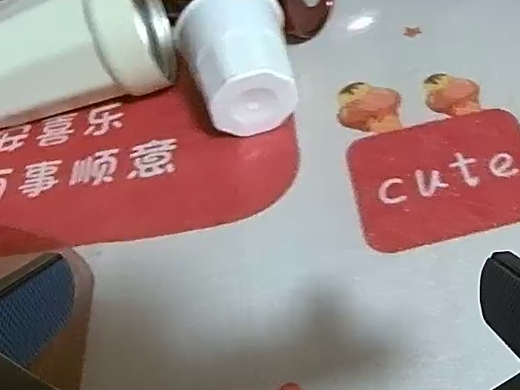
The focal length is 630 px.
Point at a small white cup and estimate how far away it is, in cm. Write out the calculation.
Position in the image: (230, 33)
Edge pixels: (192, 69), (287, 51)
Apparent size = √((287 − 192)² + (69 − 51)²) = 97 px
Real size ≈ 5.2 cm
Depth = focal length × real size ÷ apparent size = 630 × 5.2 ÷ 97 = 33.8 cm
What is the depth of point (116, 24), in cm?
33.5
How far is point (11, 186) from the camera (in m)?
0.350
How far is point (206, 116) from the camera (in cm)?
36.7
